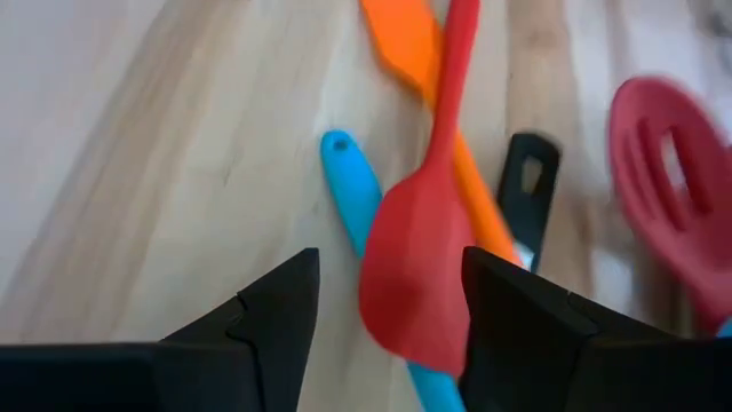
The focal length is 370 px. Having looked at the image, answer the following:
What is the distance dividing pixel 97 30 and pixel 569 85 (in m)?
0.232

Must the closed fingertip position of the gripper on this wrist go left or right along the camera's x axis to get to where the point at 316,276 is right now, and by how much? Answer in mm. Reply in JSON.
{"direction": "left", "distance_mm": 23}

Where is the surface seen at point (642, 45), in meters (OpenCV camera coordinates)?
(0.177, -0.102, 0.234)

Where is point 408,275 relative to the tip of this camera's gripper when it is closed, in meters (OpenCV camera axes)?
(0.003, 0.003, 0.005)

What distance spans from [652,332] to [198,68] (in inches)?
6.84

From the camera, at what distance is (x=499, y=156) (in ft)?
0.573

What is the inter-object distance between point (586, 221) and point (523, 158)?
0.143 feet

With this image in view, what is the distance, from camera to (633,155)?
15.1cm

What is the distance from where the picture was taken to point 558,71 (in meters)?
0.208

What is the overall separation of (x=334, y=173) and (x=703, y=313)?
0.474 ft

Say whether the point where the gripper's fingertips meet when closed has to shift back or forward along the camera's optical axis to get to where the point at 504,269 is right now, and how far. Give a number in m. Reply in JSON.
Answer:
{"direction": "back", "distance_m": 0.019}

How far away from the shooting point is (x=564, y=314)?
0.068m

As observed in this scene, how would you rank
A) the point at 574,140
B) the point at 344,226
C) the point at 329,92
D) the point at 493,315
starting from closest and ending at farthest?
1. the point at 493,315
2. the point at 344,226
3. the point at 329,92
4. the point at 574,140

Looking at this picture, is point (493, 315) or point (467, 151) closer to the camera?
point (493, 315)

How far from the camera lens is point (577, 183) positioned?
0.588ft

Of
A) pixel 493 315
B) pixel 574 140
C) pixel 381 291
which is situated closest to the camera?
pixel 493 315

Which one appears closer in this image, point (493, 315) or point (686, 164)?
point (493, 315)

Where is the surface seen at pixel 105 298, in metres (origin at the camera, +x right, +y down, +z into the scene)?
(-0.083, 0.030, 0.119)

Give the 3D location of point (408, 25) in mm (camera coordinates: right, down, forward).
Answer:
(23, -91, 188)

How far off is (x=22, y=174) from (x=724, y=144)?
0.269 m

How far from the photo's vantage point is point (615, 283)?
16.2cm

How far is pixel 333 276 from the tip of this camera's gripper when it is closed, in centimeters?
3.6

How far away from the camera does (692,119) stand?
0.155m

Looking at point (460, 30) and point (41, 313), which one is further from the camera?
point (460, 30)

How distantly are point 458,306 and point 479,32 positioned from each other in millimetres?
161

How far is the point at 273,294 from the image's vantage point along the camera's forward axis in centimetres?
7.5

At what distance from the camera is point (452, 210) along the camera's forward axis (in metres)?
0.131
